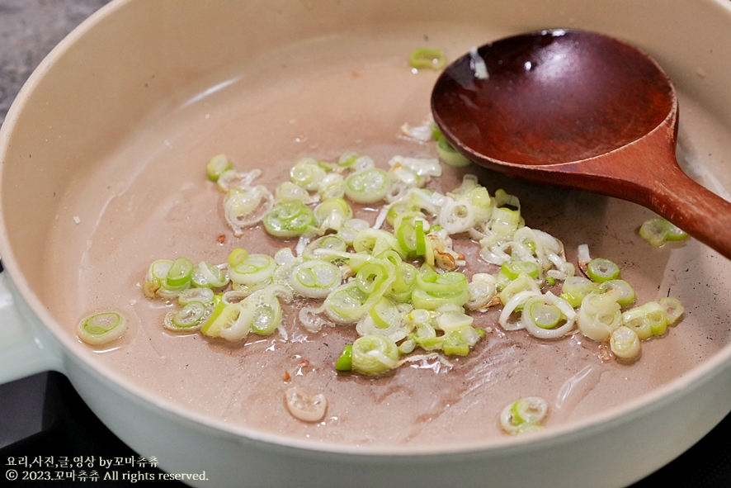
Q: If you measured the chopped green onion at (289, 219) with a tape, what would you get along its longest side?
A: 0.017 m
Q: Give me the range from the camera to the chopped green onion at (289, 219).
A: 0.326 m
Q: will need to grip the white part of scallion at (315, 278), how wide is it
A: 0.016 m
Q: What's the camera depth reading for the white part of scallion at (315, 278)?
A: 0.306 m
